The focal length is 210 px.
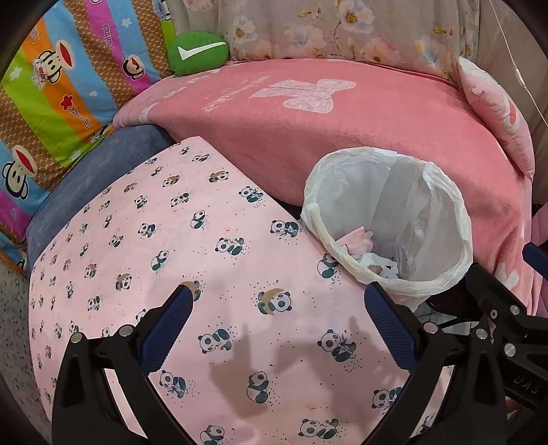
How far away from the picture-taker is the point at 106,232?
0.291 m

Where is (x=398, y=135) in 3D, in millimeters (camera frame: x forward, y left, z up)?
(304, -210, 157)

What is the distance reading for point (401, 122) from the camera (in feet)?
1.086

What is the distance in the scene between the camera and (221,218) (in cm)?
28.1

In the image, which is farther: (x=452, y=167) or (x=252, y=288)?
(x=452, y=167)

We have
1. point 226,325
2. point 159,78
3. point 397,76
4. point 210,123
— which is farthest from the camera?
point 159,78

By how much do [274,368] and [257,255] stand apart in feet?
0.413

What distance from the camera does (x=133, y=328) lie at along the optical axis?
0.064 m

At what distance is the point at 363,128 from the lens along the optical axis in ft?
1.055

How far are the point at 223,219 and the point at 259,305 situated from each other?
12.9 cm

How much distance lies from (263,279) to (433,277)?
11.11 inches

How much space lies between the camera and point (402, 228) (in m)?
0.374

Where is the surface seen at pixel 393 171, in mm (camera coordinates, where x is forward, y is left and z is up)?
(316, -195, 91)

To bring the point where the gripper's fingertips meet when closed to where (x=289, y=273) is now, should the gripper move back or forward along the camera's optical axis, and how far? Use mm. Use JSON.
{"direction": "forward", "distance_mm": 92}

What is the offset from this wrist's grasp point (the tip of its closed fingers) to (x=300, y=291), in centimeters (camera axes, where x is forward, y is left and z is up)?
(7.8, -2.3, -3.4)

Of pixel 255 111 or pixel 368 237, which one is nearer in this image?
pixel 255 111

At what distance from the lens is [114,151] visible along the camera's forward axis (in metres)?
0.553

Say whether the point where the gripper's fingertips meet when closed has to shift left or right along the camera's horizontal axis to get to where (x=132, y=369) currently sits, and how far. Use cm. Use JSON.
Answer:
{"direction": "left", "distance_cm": 4.7}

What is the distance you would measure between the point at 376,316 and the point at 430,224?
11.64 inches

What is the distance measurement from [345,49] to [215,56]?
26.92 inches

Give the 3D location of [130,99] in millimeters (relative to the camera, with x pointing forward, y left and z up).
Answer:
(720, 742, 625)

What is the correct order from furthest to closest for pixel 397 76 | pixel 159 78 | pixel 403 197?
pixel 159 78 → pixel 397 76 → pixel 403 197

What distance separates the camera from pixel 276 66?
667 millimetres

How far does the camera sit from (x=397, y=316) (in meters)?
0.075

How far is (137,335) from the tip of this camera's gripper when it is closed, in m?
0.090

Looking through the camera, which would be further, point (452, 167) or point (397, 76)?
point (397, 76)

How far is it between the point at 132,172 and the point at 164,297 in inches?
14.04
